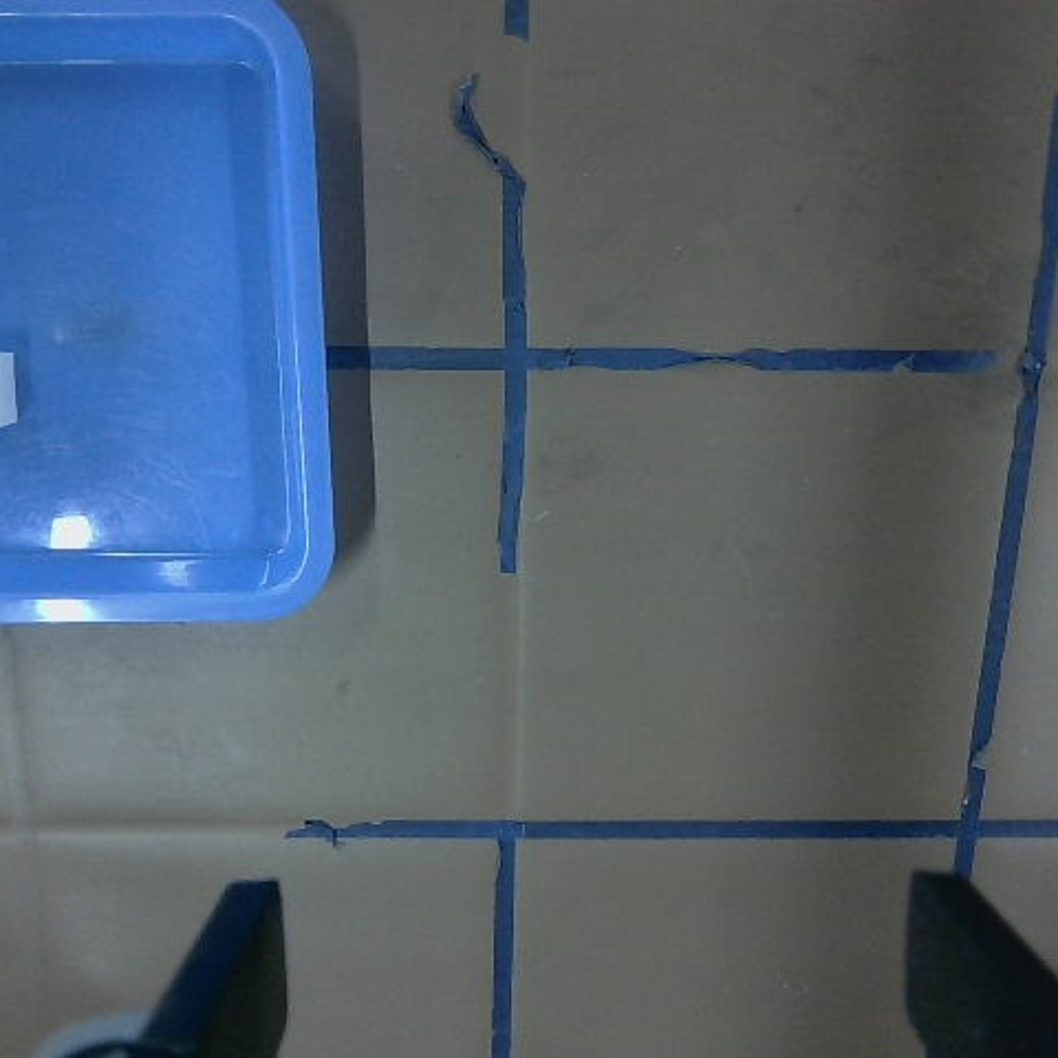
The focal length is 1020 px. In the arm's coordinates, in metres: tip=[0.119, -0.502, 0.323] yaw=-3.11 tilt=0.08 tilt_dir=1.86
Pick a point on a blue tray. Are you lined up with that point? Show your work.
Blue tray: pixel (60, 186)
Spot straight below the gripper: (529, 527)
Error right in the image: about -0.199 m
Error up in the image: about 0.156 m
Image right, in the arm's axes = (cos(yaw), sin(yaw)) = (cos(-3.11), sin(-3.11)) = (-1.000, -0.032)
Image up, in the arm's axes = (-sin(yaw), cos(yaw)) = (0.032, -1.000)
Move = error right * image right + error up * image up = -0.199 * (-1.000, -0.032) + 0.156 * (0.032, -1.000) = (0.204, -0.150) m
Goal = tip + move = (0.119, -0.502) + (0.204, -0.150) = (0.323, -0.652) m
Distance to move = sqrt(0.204^2 + (-0.150)^2) = 0.253 m
Lined up (within 0.02 m)? 0.253 >= 0.02, so no
